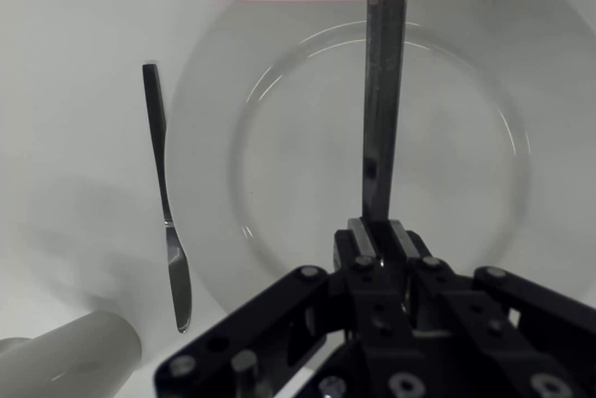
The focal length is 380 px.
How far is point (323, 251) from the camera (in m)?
0.251
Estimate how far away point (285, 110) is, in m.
0.238
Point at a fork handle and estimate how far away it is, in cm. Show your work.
Pixel: (383, 99)
Endpoints: (364, 109), (398, 111)
Apparent span = √((398 - 364)² + (111 - 109)²) = 34 px
Physical span ≈ 1.4 cm
Depth = focal length · physical span / apparent span = 380 · 1.4 / 34 = 15.6 cm
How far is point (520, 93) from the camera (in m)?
0.196
